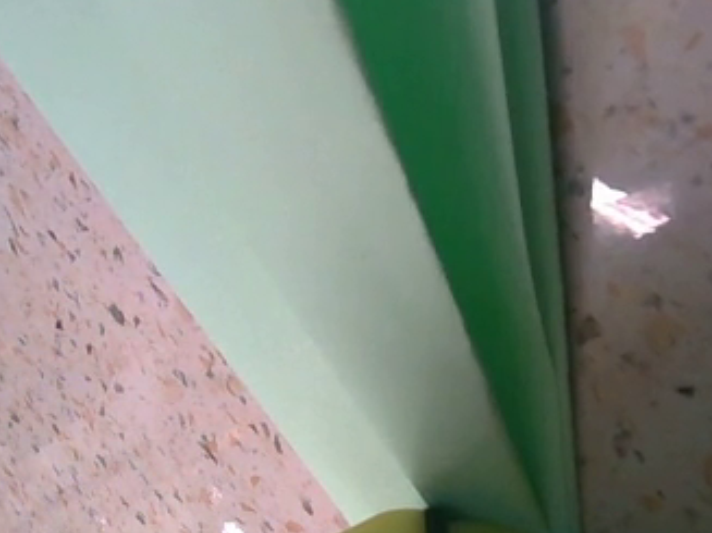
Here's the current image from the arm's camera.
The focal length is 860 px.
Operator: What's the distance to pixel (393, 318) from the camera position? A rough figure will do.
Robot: about 8 cm
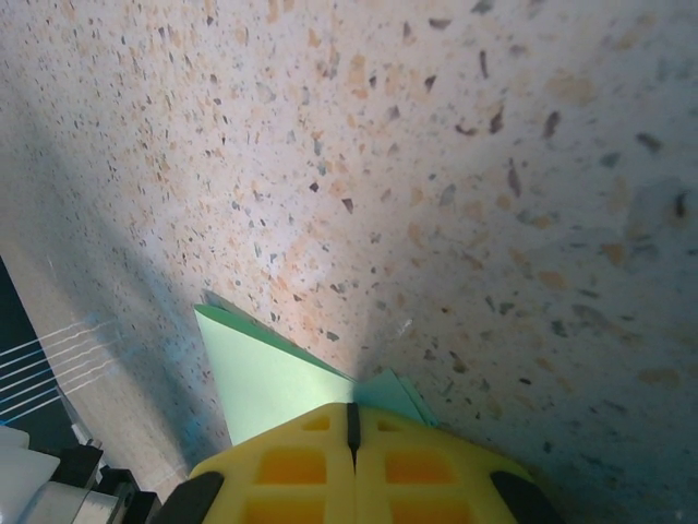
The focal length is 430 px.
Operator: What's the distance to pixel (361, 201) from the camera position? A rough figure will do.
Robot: about 7 cm
